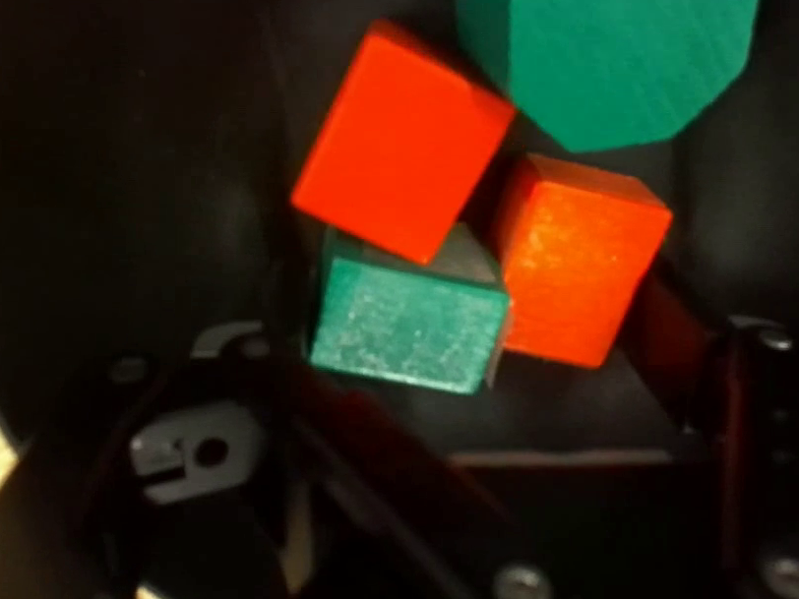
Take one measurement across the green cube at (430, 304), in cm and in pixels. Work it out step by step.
True size ≈ 3.2 cm
Edge pixels: (324, 290), (507, 315)
Apparent size = √((507 − 324)² + (315 − 290)²) = 185 px
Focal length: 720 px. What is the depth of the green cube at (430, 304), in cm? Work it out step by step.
Distance = focal length × true size / apparent size = 720 × 3.2 / 185 = 12.5 cm
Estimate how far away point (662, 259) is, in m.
0.15
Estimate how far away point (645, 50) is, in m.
0.10
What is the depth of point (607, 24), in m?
0.10
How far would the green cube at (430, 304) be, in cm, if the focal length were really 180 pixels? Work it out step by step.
Distance = focal length × true size / apparent size = 180 × 3.2 / 185 = 3.1 cm
